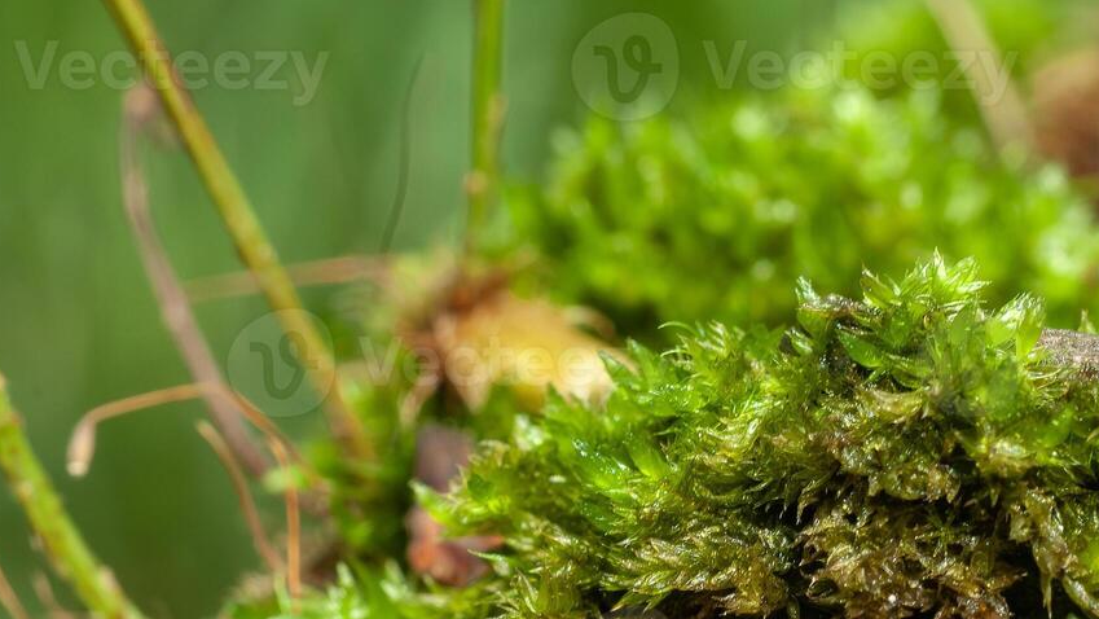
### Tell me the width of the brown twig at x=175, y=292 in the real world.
2 millimeters

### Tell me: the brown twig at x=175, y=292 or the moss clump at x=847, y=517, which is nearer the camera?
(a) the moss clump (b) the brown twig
a

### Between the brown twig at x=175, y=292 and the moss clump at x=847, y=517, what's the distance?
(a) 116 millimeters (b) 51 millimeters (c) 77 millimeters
c

